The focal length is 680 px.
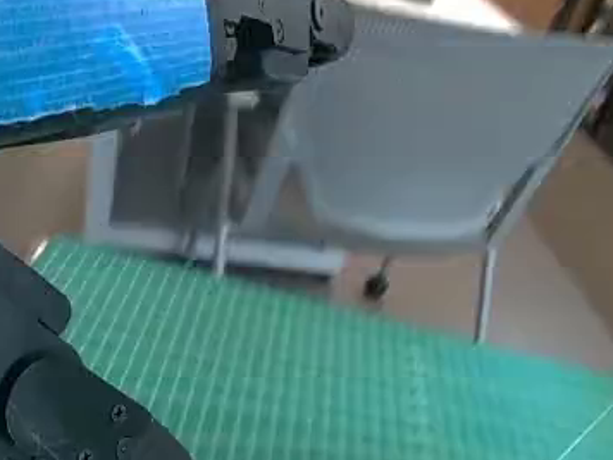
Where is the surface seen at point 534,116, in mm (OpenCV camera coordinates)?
(294, -149, 917)

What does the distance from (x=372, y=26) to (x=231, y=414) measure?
1.847 ft

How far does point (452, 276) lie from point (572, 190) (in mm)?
880

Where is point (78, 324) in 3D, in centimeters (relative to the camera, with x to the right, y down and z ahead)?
(-13.8, 5.8, 39.8)

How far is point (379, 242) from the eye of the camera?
1085mm

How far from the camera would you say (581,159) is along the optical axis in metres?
2.574

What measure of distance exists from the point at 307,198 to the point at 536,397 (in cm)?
59.0

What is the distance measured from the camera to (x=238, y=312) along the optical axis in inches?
17.68

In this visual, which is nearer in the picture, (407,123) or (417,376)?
(417,376)

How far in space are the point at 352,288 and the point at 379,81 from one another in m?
0.709

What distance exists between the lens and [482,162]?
0.973 m

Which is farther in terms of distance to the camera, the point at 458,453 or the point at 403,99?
the point at 403,99

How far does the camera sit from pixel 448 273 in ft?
5.425

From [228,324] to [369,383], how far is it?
95 millimetres

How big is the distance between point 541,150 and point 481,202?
113mm

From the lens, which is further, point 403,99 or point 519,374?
point 403,99

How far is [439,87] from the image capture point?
873 millimetres

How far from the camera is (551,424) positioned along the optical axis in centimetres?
43.7

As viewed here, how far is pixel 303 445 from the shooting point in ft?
1.214

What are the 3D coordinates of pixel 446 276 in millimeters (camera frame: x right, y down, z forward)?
(323, 108, 1637)

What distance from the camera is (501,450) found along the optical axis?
1.336 ft
